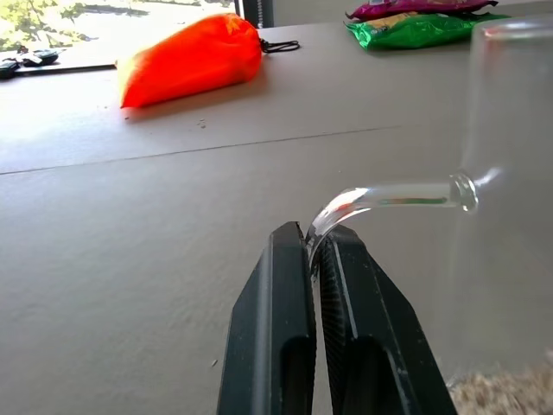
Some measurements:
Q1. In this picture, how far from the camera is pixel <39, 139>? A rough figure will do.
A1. The depth is 0.32m.

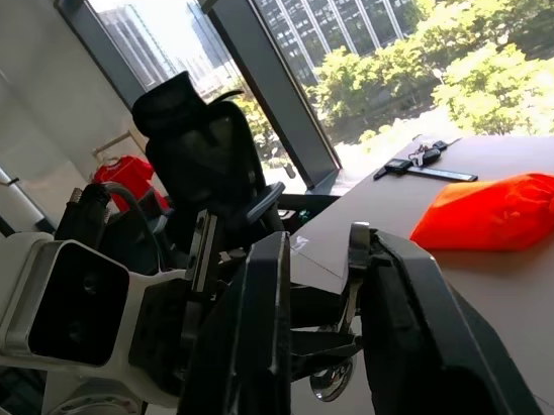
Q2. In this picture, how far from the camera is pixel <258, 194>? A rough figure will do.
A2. The depth is 1.13m.

